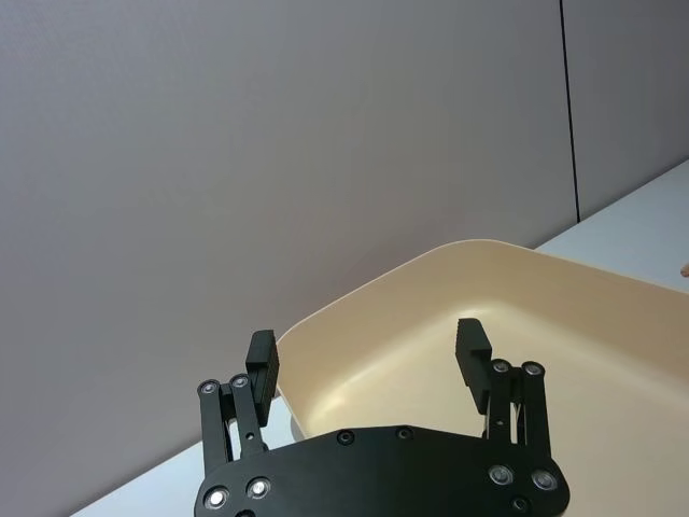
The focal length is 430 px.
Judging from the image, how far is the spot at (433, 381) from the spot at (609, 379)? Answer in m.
0.135 metres
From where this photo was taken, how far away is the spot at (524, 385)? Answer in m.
0.148 metres
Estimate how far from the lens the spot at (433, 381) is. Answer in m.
0.362 metres
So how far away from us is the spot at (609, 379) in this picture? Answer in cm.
32.5 centimetres
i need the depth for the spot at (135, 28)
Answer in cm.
28.1 centimetres
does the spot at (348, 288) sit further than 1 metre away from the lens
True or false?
false
